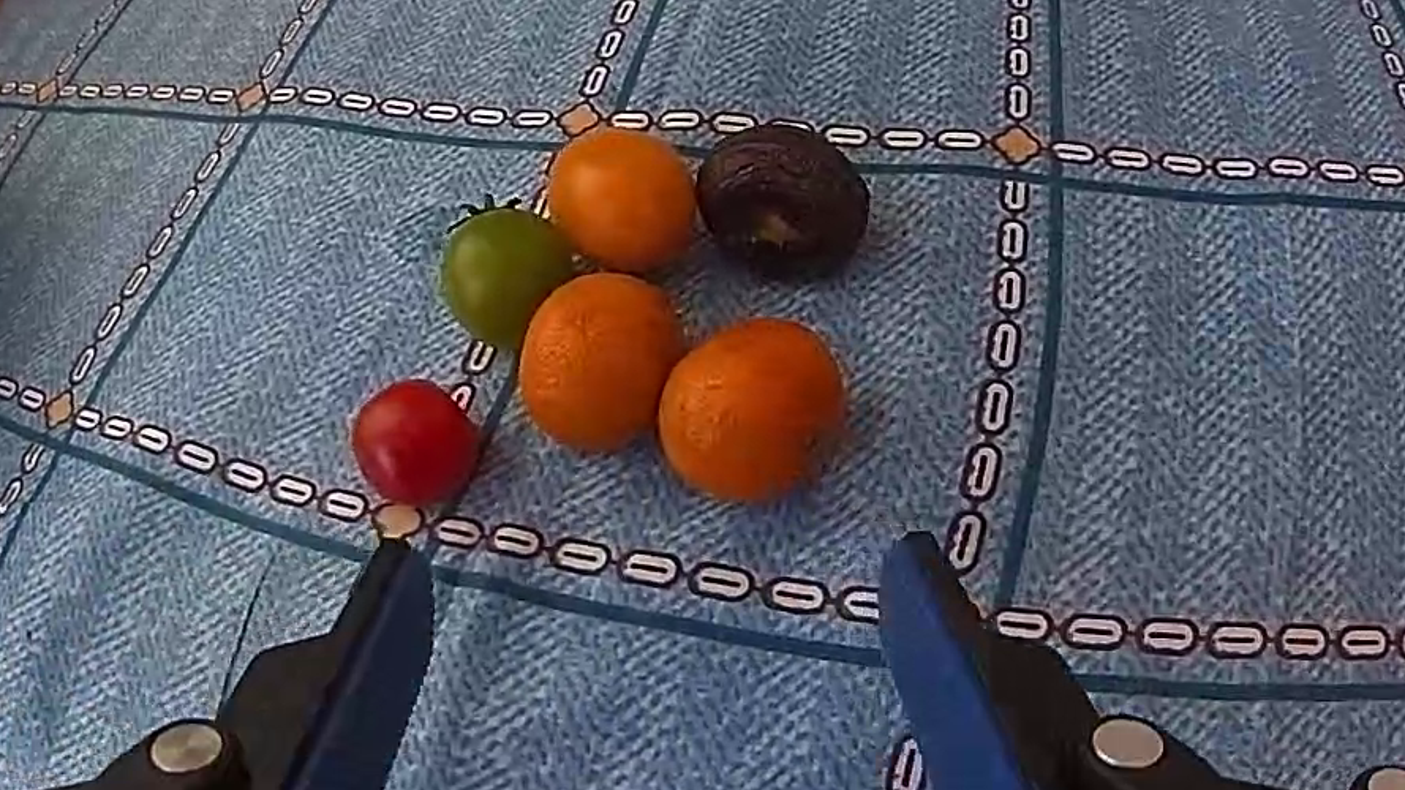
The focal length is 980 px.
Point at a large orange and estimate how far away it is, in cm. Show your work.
Position in the image: (756, 400)
Edges: (667, 460), (837, 363)
Size in the image = √((837 − 667)² + (460 − 363)²) = 196 px
Actual size ≈ 3.9 cm
Distance from the camera = focal length × actual size / size in the image = 980 × 3.9 / 196 = 19.5 cm
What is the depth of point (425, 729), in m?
0.189
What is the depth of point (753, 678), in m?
0.187
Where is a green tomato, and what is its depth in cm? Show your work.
Position in the image: (509, 258)
Edges: (460, 324), (540, 216)
Size in the image = √((540 − 460)² + (324 − 216)²) = 134 px
Actual size ≈ 3.2 cm
Distance from the camera = focal length × actual size / size in the image = 980 × 3.2 / 134 = 23.4 cm
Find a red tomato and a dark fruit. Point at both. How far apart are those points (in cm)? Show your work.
Red tomato: at (413, 444), depth ≈ 21.1 cm
Dark fruit: at (783, 201), depth ≈ 22.1 cm
Gap in the image plane ≈ 9.9 cm
Depth gap = 22.1 − 21.1 = 1.0 cm
Total distance = √(gap in the image plane² + depth gap²) = √(9.9² + 1.0²) = 10.0 cm
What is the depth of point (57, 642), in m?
0.210
